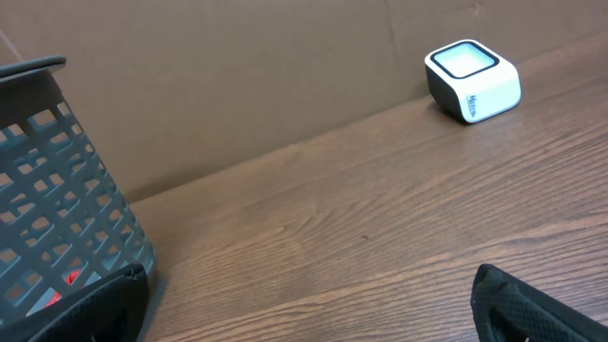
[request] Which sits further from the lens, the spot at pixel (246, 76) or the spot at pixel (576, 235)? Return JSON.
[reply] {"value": "spot at pixel (246, 76)"}
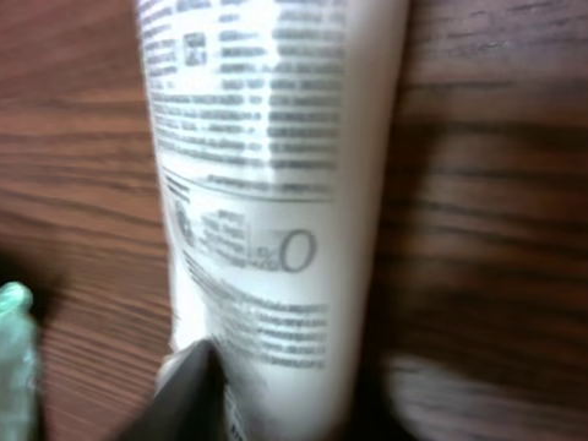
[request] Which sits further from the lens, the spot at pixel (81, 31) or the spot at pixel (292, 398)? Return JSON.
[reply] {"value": "spot at pixel (81, 31)"}
